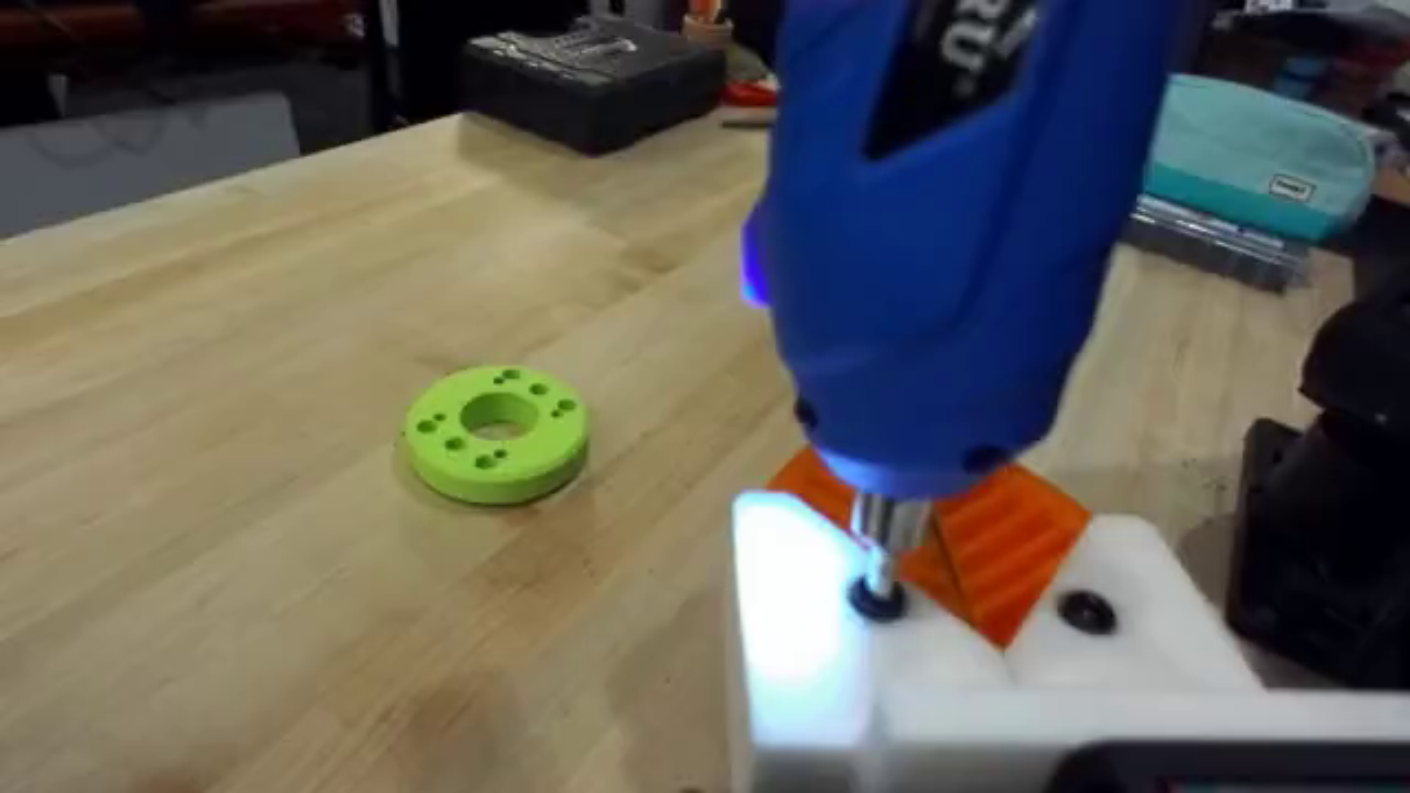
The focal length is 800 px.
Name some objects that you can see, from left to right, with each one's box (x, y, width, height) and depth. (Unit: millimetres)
1. green round disc: [403, 366, 185, 138], 414 mm
2. blue electric screwdriver: [745, 0, 436, 619], 86 mm
3. black screw: [961, 445, 46, 31], 104 mm
4. teal pencil case: [1143, 75, 234, 167], 692 mm
5. black plastic device: [1225, 278, 185, 411], 384 mm

